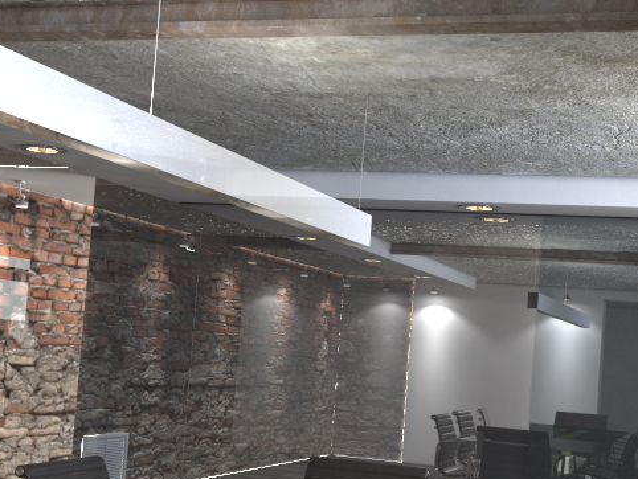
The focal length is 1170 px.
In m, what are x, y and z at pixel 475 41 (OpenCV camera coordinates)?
(0.44, -0.56, 3.34)

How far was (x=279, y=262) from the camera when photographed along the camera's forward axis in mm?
6401

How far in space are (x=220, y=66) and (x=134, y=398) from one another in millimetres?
3176

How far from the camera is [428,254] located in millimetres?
6133

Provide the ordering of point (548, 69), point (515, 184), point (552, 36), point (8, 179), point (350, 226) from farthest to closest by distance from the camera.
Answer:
1. point (8, 179)
2. point (515, 184)
3. point (350, 226)
4. point (548, 69)
5. point (552, 36)

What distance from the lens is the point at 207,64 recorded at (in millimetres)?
3851

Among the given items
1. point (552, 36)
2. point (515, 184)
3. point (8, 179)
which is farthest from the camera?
point (8, 179)

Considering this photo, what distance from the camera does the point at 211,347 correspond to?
21.3 feet

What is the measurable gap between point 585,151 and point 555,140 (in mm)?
244

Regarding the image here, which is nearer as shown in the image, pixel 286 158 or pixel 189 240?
pixel 286 158

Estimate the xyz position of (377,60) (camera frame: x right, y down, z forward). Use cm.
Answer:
(18, -55, 363)

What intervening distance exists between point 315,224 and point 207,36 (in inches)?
29.3

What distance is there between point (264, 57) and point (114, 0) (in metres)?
0.64

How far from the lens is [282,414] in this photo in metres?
6.30

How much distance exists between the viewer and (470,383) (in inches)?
236

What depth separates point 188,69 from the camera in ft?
12.9

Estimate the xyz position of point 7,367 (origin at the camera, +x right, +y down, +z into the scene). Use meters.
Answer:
(-1.62, 0.66, 6.06)

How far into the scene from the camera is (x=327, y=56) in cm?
363

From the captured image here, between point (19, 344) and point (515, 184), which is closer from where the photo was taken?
point (515, 184)

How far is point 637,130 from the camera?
4380 millimetres

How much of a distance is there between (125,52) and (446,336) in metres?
2.84

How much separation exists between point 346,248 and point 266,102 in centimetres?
201
